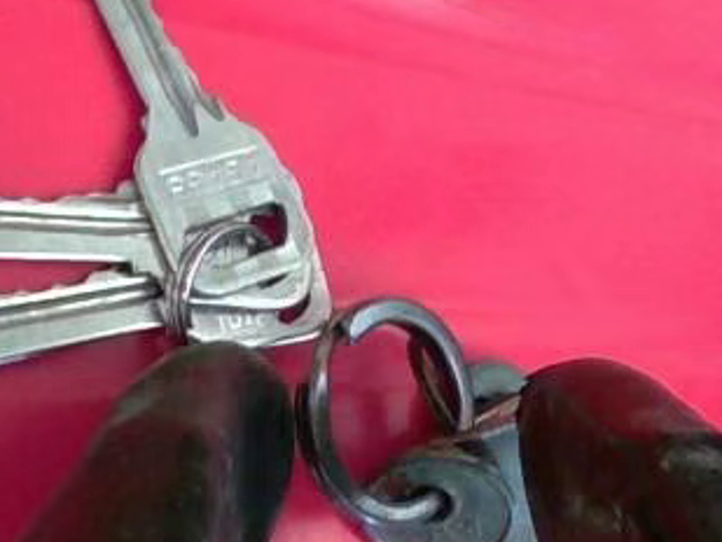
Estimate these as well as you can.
What's the z-distance of the spot at (61, 260) from the camera in inches?
Roughly 4.1 inches.
Give the depth of the spot at (720, 96) relative to the camera. Measure in inches.
Around 7.4 inches.
Distance, the spot at (571, 5) to the spot at (720, 96) in inches?
1.6 inches or so.
Tell me the distance from the camera to the spot at (167, 318). Measure in inches.
It's 4.2 inches away.
Which one is more distant from the lens: the spot at (653, 45) or the spot at (120, 269)?
Looks like the spot at (653, 45).
how far is it the spot at (61, 260) to the spot at (653, 45)
Measure in inches.
I get 4.8 inches.
Depth to the spot at (113, 258), please. Measure in inches.
Estimated at 4.2 inches.
